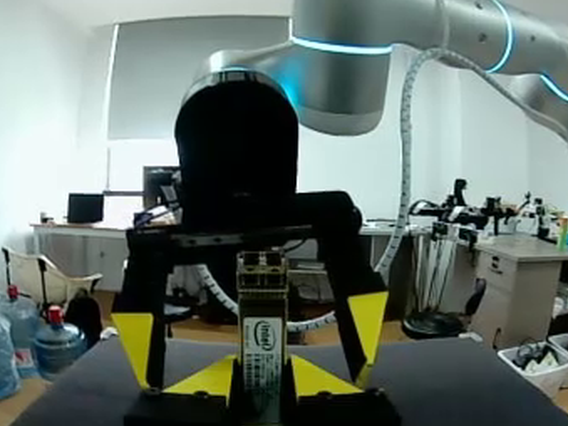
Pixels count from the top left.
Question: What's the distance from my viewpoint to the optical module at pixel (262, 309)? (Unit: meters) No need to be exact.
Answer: 0.1 metres

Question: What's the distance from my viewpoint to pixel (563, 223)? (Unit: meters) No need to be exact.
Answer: 1.7 metres

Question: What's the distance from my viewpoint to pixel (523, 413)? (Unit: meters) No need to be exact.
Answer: 0.3 metres

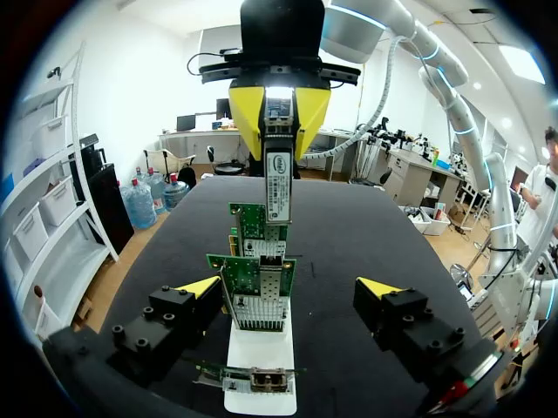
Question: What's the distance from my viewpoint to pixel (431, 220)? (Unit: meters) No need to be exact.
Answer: 1.6 metres

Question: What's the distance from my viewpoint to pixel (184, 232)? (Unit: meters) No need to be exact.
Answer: 0.4 metres

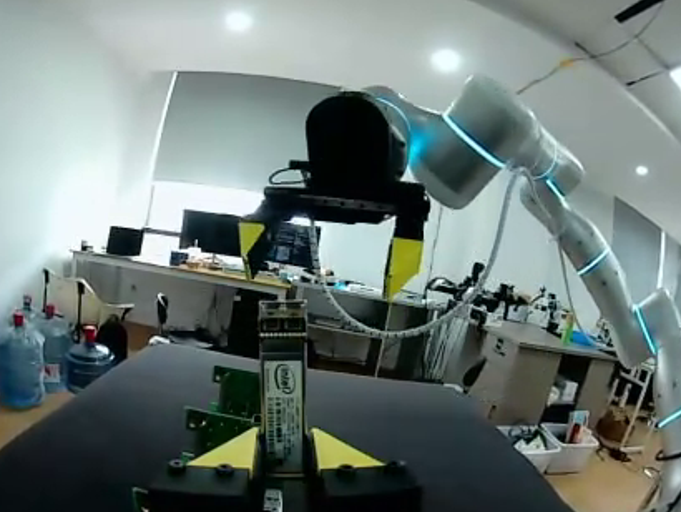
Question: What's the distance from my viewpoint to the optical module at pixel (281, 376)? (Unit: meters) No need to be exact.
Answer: 0.1 metres

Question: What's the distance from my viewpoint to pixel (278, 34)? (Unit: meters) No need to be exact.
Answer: 2.2 metres

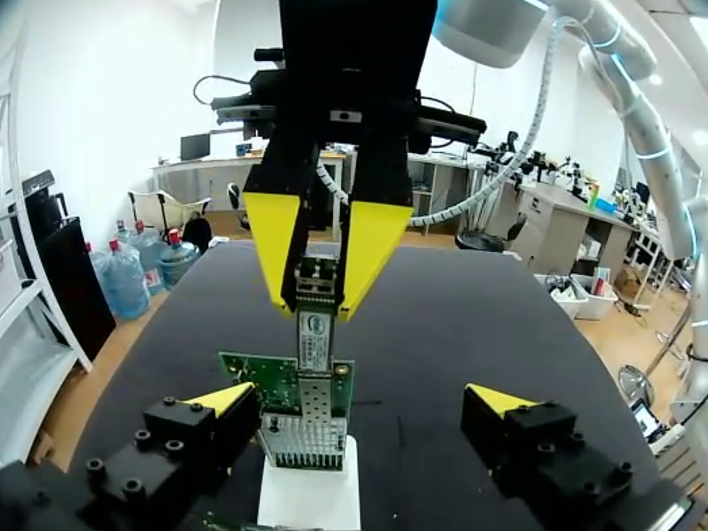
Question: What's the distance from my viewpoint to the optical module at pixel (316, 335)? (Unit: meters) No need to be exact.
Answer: 0.1 metres

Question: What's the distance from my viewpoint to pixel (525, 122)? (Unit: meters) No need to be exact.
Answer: 2.3 metres

